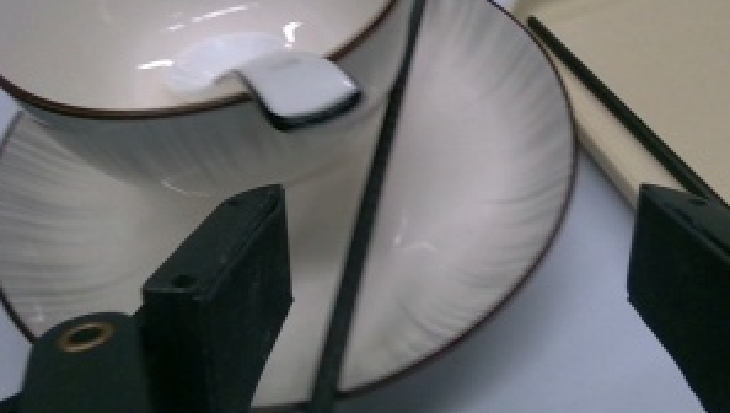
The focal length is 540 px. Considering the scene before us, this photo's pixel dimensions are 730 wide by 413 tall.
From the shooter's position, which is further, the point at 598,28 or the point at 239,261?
the point at 598,28

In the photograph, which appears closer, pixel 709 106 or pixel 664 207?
pixel 664 207

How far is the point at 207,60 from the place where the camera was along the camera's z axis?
7.59 inches

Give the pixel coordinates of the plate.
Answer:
[487,178]

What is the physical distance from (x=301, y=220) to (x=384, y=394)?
62 millimetres

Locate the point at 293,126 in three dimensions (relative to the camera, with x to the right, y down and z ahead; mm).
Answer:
(-12, -14, 92)

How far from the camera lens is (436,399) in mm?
149

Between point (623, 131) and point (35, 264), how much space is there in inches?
7.84

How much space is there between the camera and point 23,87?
0.467 ft

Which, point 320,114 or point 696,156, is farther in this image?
point 696,156

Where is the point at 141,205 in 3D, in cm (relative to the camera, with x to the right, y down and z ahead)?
(-7.6, -0.1, 18.9)

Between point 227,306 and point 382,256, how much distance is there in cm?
9.9

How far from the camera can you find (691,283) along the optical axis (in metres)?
0.077

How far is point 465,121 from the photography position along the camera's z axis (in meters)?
0.195

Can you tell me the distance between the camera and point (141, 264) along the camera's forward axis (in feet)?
0.574

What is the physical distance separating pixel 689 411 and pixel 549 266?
0.179 ft

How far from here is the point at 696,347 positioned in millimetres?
77

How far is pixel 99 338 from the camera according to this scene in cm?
6.9
